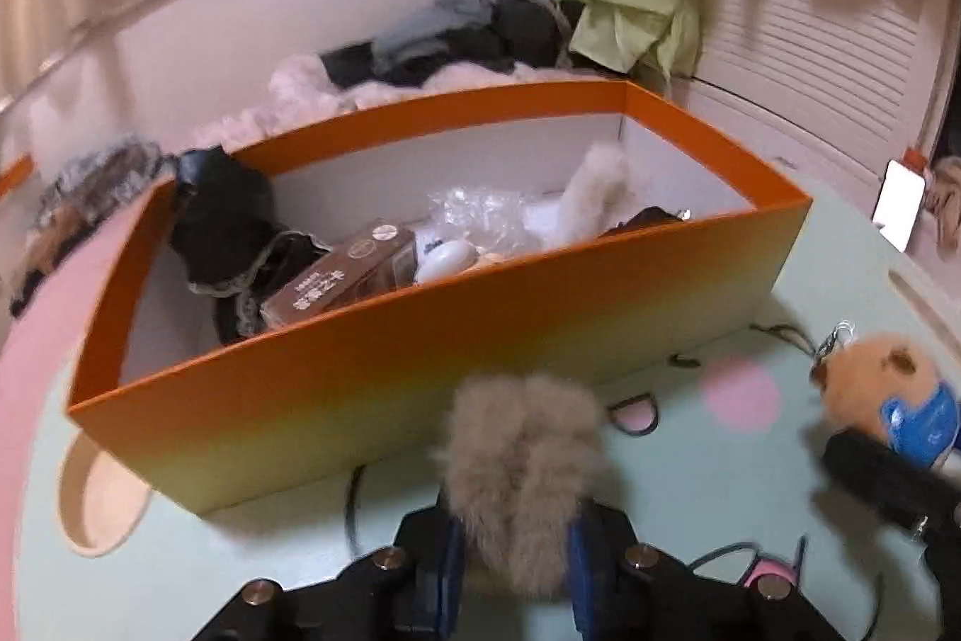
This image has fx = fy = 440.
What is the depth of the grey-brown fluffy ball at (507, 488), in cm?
10.7
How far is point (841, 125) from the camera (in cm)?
54.7
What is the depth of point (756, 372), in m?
0.157
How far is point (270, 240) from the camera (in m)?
0.142
